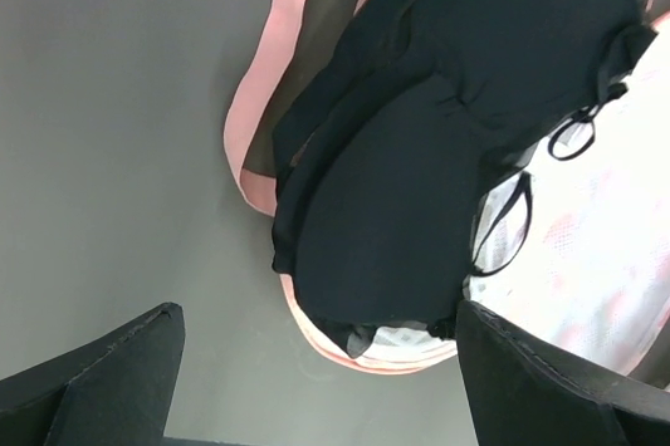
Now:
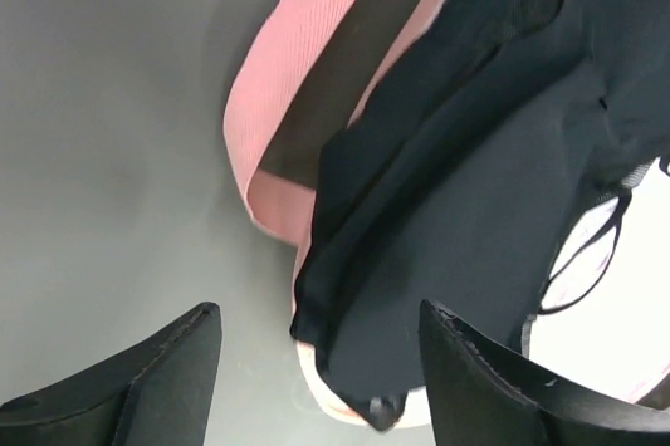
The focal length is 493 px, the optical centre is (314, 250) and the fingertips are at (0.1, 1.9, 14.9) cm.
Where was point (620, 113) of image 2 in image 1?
[482, 108]
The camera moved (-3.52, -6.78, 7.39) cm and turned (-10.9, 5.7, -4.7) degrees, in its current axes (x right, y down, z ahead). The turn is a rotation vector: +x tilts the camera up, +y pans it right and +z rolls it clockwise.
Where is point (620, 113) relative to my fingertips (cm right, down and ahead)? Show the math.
Match in image 1: (482, 108)
Lens distortion: small
With the camera's turn undone = (482, 108) rotated by (10.9, -5.7, 4.7) degrees = (454, 19)
Shift in x = 454 - 620 = -166 px
Pixels from centre = 454 - 314 = 140 px
Depth = (focal length * move right - pixels from centre * move ahead) / shift = (493 * (-3.52) - 140 * 7.39) / (-166) = (-1735.36 - 1034.6) / (-166) = -2769.96 / (-166) = 16.7 cm
Right of the camera = (x - centre x) * depth / focal length = (620 - 314) * 16.7 / 493 = 10.4 cm
Down from the camera = (y - centre y) * depth / focal length = (113 - 250) * 16.7 / 493 = -4.6 cm
From the fingertips = (right, down, depth) - fingertips = (10.4, -4.6, 16.7) - (0.1, 1.9, 14.9) = (10.3, -6.5, 1.8) cm
Between the fingers? no
